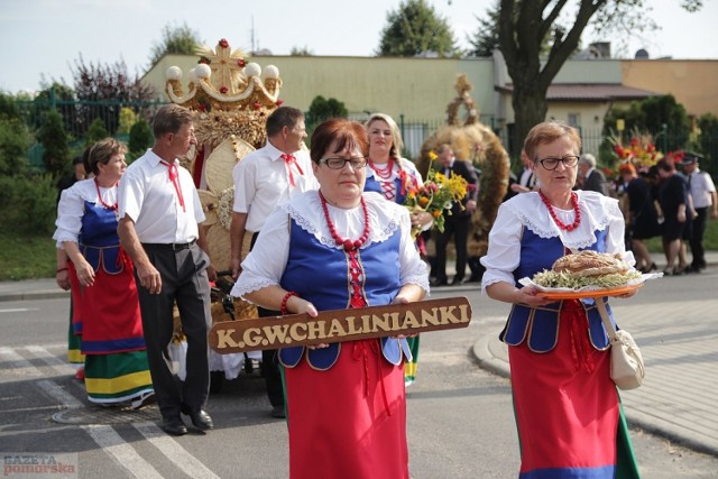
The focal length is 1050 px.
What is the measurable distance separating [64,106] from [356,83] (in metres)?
16.8

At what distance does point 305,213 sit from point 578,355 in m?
1.35

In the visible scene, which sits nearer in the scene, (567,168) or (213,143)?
(567,168)

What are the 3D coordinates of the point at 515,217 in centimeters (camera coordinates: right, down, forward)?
(72, -10, 483)

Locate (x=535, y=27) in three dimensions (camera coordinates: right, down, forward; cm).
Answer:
(448, -537, 2666)

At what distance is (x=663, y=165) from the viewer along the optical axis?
1789 centimetres

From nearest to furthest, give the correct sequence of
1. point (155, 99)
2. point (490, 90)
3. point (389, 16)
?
point (155, 99) → point (490, 90) → point (389, 16)

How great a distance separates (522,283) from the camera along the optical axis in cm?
460

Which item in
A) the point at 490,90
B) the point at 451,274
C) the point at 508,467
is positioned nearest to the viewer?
the point at 508,467

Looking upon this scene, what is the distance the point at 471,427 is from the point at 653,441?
124 centimetres

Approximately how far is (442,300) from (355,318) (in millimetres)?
375

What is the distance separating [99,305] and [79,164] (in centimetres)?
486

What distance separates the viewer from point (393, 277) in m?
4.51

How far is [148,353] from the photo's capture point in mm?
7387

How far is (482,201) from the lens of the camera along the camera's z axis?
1895 cm

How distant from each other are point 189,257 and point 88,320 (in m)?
1.46

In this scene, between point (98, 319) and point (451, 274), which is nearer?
point (98, 319)

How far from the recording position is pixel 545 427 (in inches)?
178

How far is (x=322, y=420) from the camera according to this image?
4211 millimetres

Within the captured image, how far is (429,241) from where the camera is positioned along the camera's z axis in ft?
66.4

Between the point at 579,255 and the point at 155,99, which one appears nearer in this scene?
the point at 579,255

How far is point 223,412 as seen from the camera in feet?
26.2

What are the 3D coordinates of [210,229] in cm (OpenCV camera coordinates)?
(-120, -8, 851)
